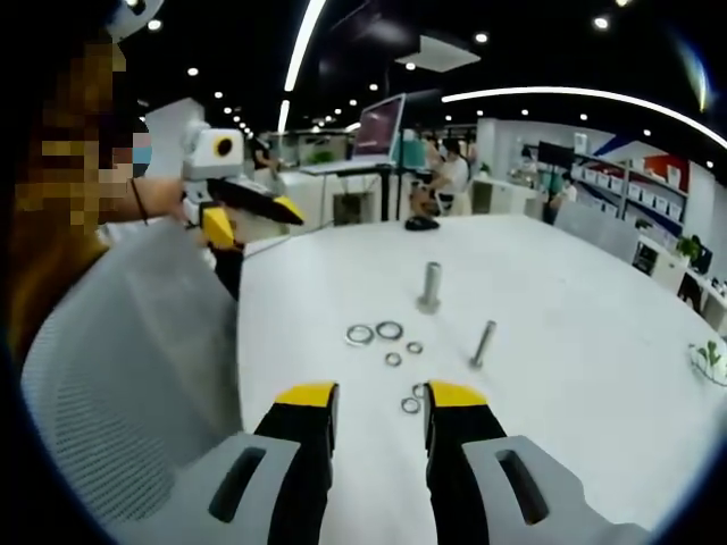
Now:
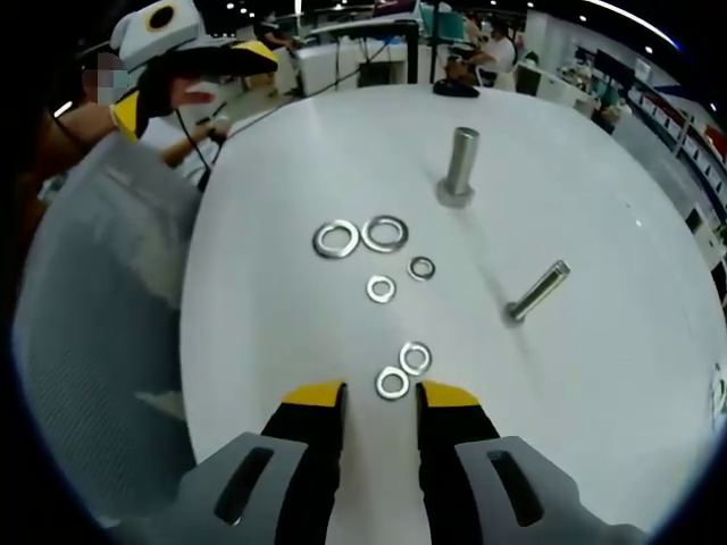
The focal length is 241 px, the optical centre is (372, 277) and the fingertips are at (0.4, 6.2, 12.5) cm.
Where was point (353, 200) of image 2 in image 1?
[362, 311]
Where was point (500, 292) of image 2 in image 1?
[465, 353]
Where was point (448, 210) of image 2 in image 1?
[425, 316]
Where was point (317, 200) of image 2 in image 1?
[336, 311]
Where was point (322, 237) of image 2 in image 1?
[348, 335]
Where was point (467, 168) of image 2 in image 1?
[435, 288]
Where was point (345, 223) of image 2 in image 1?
[361, 326]
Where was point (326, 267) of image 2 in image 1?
[355, 351]
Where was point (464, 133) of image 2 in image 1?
[432, 266]
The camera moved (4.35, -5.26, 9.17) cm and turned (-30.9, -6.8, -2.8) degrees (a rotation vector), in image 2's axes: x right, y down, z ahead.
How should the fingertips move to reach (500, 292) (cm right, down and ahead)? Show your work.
In image 1: (465, 353)
Lens distortion: too large to triangulate
Estimated depth ≈ 14.6 cm
Right of the camera ≈ 8.6 cm
Down from the camera ≈ 1.0 cm
Offset = (right, down, depth) - fingertips = (8.6, 1.0, 14.6) - (0.4, 6.2, 12.5) = (8.2, -5.2, 2.1) cm
Between the fingers? no
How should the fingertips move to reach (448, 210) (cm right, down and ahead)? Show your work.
In image 1: (425, 316)
Lens distortion: too large to triangulate
Estimated depth ≈ 18.6 cm
Right of the camera ≈ 6.2 cm
Down from the camera ≈ -5.5 cm
Offset = (right, down, depth) - fingertips = (6.2, -5.5, 18.6) - (0.4, 6.2, 12.5) = (5.8, -11.7, 6.1) cm
Between the fingers? no
